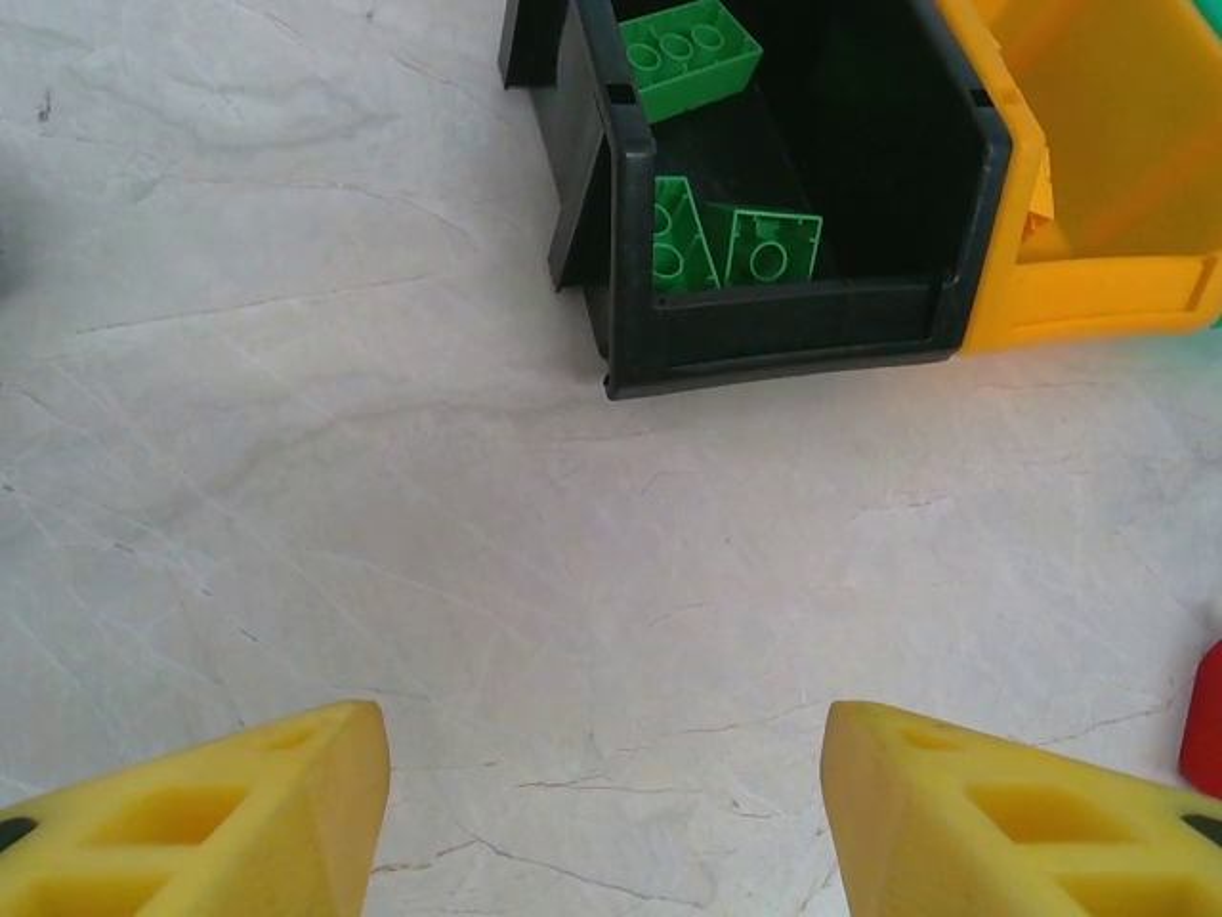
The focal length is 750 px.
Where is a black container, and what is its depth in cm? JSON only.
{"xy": [867, 125], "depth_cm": 25.3}
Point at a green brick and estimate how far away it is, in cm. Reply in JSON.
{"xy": [694, 58], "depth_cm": 28.3}
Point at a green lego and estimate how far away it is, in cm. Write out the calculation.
Pixel: (760, 247)
Endpoints: (709, 243), (816, 255)
Apparent size = √((816 − 709)² + (255 − 243)²) = 108 px
Physical size ≈ 3.6 cm
Depth = focal length × physical size / apparent size = 750 × 3.6 / 108 = 25.0 cm
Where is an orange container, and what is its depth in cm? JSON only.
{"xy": [1104, 86], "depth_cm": 29.6}
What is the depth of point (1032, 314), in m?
0.247
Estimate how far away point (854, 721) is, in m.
0.083
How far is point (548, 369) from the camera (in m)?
0.238
